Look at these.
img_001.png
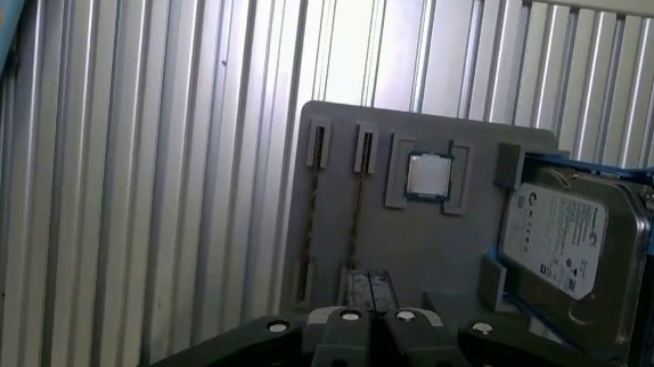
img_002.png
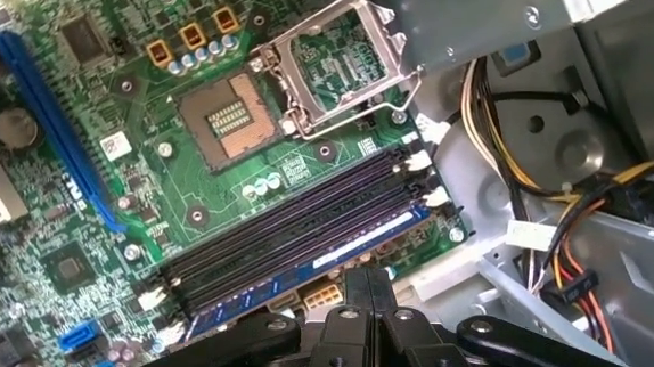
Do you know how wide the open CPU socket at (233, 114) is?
roughly 3.9 cm
